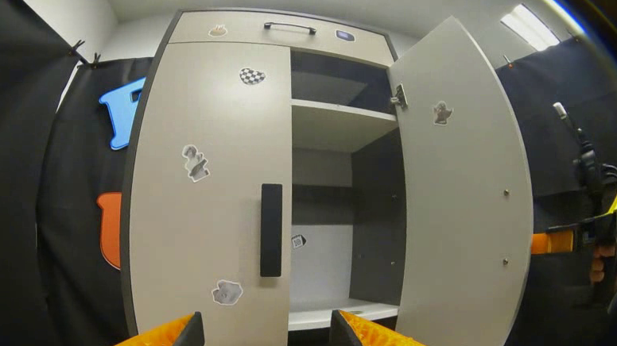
Work out whether the spot at (361, 183) or the spot at (434, 109) is the more distant one.

The spot at (361, 183).

What is the depth separation between the spot at (217, 185) and the spot at (412, 183), the farther of the two, in centimeters?

Depth difference is 10.9 centimetres.

how far is it the spot at (434, 109) to the spot at (412, 183)
Use centimeters.

My estimate is 16.0 centimetres.

hey which is further back, the spot at (403, 105) or the spot at (180, 115)

It's the spot at (403, 105).

What's the straight distance from the spot at (403, 105) over to the spot at (217, 185), in centimeters?

Looks like 38.8 centimetres.

Straight-line distance, the spot at (361, 183) to the spot at (180, 115), in centimeters?

Straight line: 49.7 centimetres.

